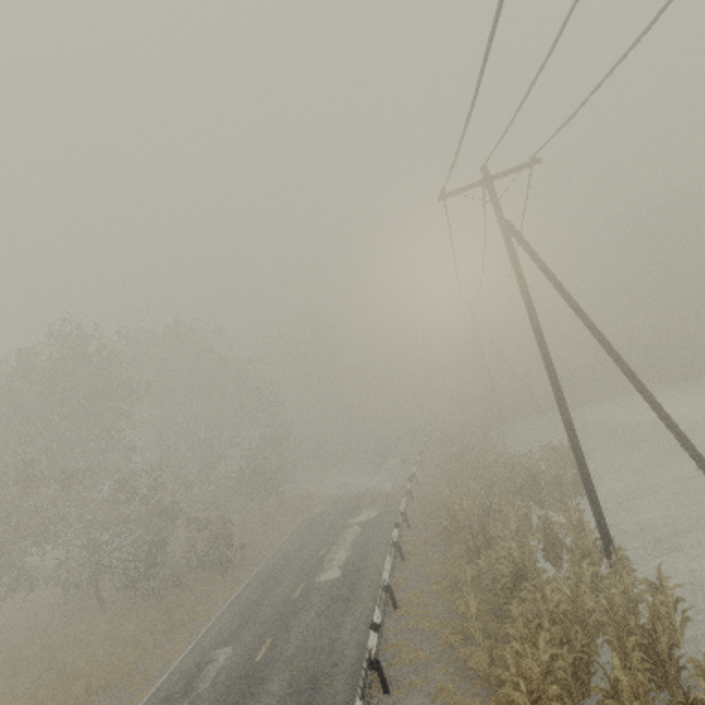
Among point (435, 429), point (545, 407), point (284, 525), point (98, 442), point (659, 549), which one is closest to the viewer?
point (659, 549)

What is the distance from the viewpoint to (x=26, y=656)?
25689 mm

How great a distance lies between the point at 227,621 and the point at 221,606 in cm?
298

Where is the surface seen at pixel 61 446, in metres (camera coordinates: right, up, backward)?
(-15.37, -4.98, -29.38)

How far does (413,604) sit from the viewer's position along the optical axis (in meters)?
19.3

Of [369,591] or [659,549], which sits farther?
[369,591]

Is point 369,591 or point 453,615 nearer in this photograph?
point 453,615

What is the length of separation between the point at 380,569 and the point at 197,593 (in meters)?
9.81

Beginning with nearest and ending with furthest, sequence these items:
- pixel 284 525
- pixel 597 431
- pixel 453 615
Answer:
pixel 453 615
pixel 284 525
pixel 597 431

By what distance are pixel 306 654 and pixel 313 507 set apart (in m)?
25.1

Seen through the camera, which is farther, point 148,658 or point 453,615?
point 148,658

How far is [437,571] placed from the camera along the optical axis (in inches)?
824

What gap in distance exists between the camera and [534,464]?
108ft

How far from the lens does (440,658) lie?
15350 mm

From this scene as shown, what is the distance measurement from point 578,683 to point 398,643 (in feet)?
18.5

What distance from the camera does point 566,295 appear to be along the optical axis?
57.2 feet

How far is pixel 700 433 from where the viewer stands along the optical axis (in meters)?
33.3

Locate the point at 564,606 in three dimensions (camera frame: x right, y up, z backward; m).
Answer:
(4.77, -5.87, -14.00)

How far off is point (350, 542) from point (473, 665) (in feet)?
50.1
